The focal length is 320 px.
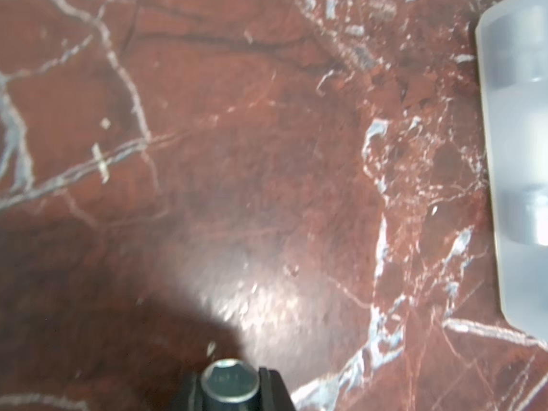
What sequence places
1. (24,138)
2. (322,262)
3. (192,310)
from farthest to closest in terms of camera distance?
(322,262) → (192,310) → (24,138)

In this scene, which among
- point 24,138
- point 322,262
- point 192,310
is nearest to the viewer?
point 24,138

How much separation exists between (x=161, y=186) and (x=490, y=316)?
15.8 centimetres

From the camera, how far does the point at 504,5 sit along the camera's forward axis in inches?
5.40

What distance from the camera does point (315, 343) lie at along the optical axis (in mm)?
118

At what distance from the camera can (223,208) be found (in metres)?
0.099

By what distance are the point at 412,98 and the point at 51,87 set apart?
125 millimetres

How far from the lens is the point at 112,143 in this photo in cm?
8.2

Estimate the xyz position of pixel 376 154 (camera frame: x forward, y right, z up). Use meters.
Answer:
(0.127, 0.037, 0.018)

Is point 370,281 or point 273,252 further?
point 370,281

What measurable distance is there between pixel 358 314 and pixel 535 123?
94 mm

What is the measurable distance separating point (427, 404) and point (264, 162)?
120 millimetres

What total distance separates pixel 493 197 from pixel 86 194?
0.163 m

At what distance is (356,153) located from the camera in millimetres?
123

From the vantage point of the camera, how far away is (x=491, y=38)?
0.468 feet

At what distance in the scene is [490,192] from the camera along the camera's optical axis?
0.518 ft

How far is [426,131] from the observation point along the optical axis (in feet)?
0.455

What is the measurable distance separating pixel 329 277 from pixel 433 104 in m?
0.078

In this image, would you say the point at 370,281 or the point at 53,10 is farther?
the point at 370,281

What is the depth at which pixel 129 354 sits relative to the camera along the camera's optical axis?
87 mm

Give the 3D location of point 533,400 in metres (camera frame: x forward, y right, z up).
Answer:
(0.185, 0.128, -0.092)

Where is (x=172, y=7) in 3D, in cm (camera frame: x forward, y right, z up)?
(8.8, -2.9, 5.3)
